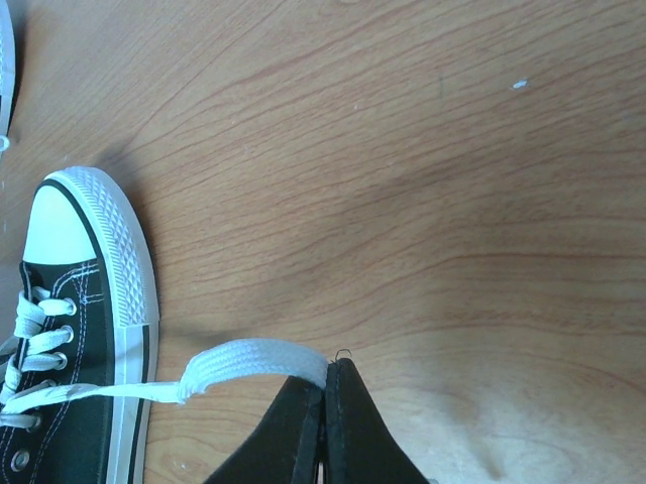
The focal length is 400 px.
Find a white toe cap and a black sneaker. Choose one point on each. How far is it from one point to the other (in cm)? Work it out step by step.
White toe cap: at (57, 234), depth ≈ 21.0 cm
Black sneaker: at (88, 313), depth ≈ 20.2 cm
Offset across the image ≈ 4.6 cm
Depth offset = 21.0 - 20.2 = 0.8 cm
Total distance = sqrt(offset across the image^2 + depth offset^2) = sqrt(4.6^2 + 0.8^2) = 4.7 cm
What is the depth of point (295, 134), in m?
0.169
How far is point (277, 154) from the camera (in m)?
0.174
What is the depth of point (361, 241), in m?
0.149
